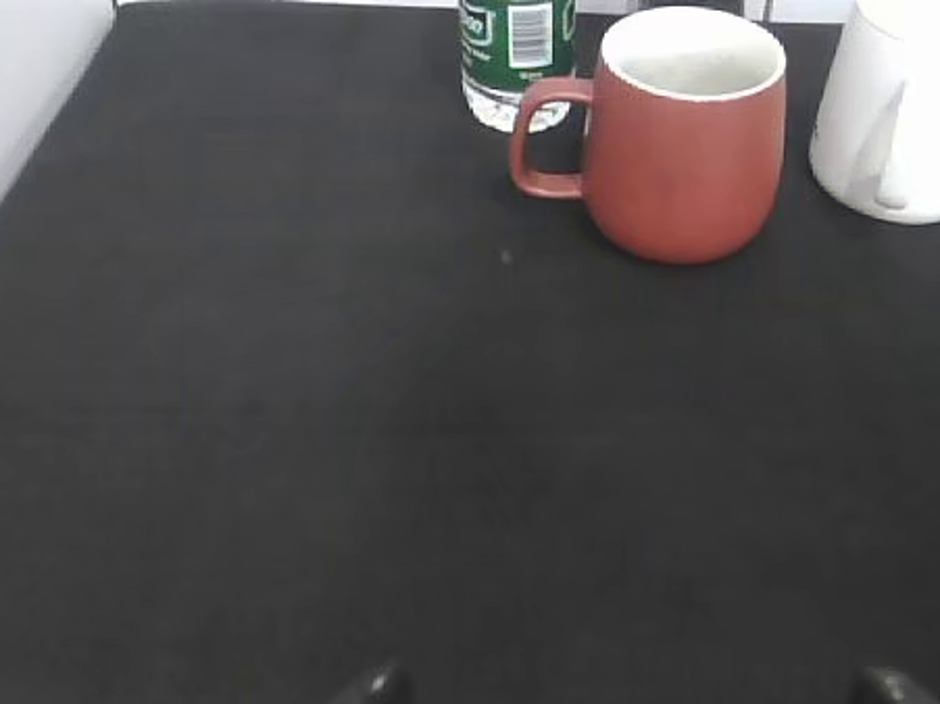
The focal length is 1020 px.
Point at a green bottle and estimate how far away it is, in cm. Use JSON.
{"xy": [513, 40], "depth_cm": 49.5}
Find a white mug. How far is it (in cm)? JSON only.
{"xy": [926, 71], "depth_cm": 43.9}
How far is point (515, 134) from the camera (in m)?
0.450
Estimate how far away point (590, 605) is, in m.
0.338
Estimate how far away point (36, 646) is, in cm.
32.1
